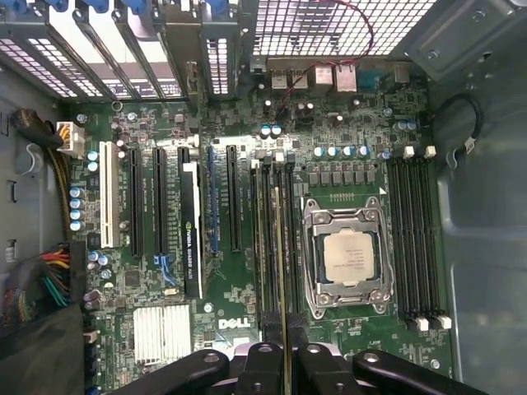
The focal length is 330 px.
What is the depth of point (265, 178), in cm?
28.1
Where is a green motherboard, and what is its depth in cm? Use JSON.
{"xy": [335, 147], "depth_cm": 29.3}
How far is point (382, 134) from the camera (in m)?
0.298
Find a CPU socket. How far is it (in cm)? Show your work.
Location: (348, 271)
Edges: (342, 209), (351, 306)
Span in the image = √((351 − 342)² + (306 − 209)²) = 97 px
Physical span ≈ 8.3 cm
Depth = focal length × physical span / span in the image = 330 × 8.3 / 97 = 28.2 cm
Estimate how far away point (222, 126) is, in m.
0.286
